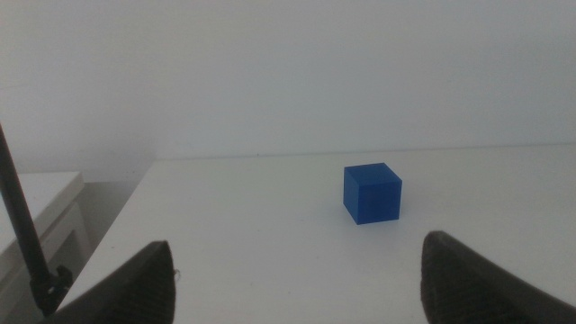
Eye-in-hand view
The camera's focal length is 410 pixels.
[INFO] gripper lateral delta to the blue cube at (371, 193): Right: 8.8 cm
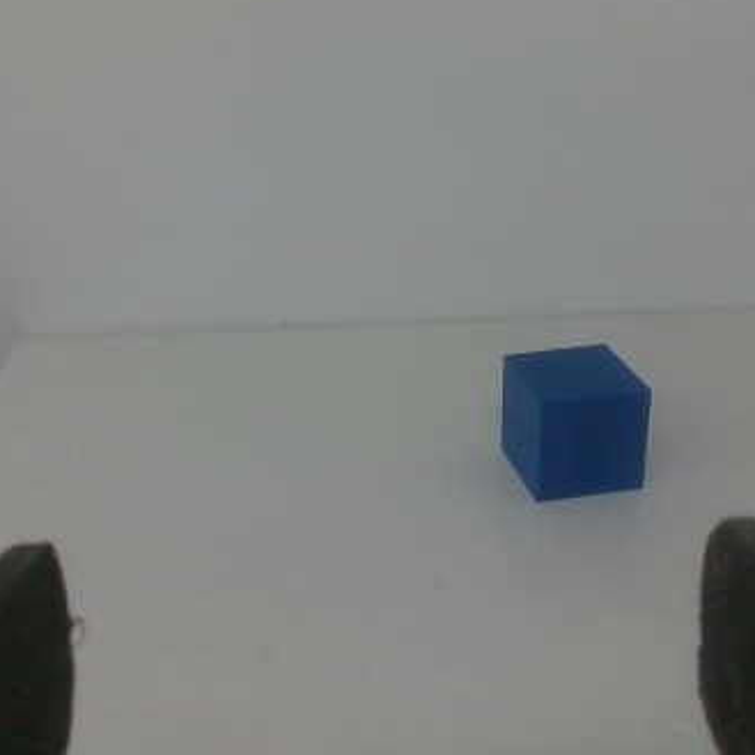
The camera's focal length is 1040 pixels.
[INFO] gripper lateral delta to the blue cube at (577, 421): Right: 9.0 cm
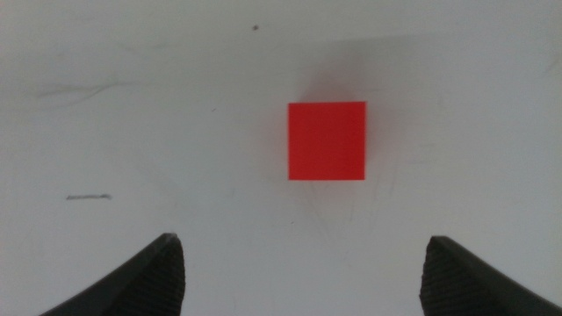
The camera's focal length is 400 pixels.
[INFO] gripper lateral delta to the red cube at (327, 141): Right: 2.2 cm
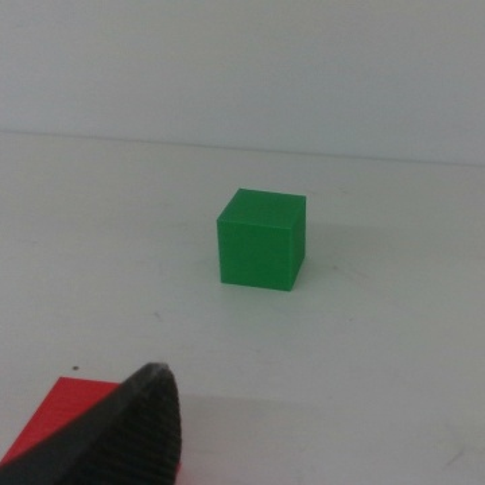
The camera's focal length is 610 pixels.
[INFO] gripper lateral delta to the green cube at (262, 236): Left: 5.5 cm
